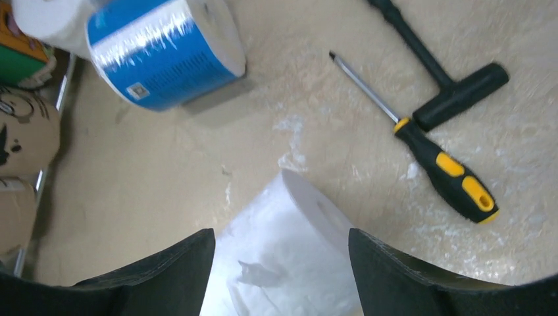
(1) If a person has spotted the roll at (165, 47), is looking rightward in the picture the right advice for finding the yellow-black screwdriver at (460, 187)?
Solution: Yes
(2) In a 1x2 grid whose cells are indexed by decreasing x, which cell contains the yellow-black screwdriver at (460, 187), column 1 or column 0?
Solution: Column 0
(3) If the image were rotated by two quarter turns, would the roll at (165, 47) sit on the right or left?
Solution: Right
